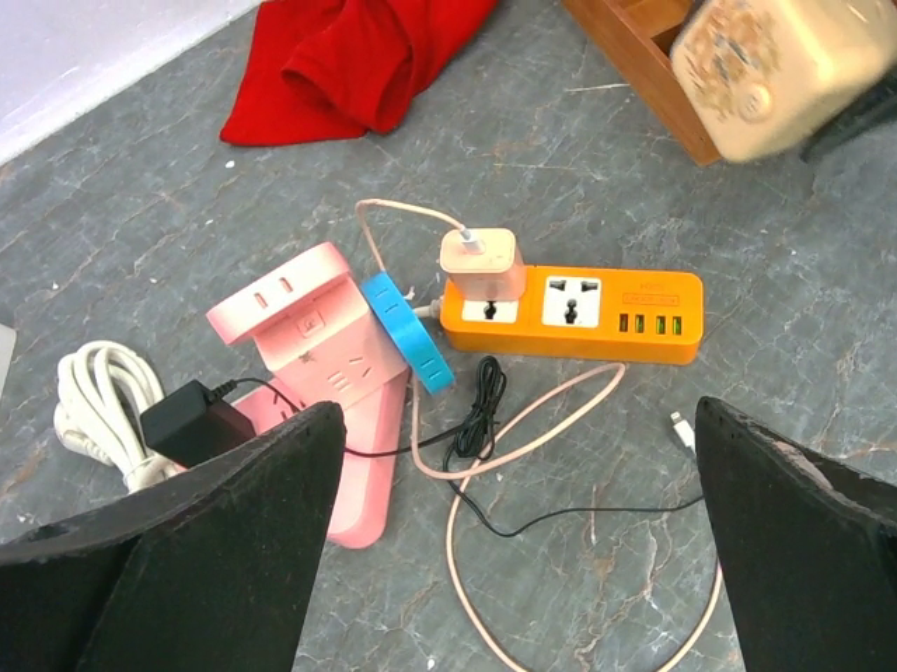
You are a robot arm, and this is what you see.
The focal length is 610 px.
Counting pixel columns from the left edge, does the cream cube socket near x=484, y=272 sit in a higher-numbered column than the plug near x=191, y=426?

yes

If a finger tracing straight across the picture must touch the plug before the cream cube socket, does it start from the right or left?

left

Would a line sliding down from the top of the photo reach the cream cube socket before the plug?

yes

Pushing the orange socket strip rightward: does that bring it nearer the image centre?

no

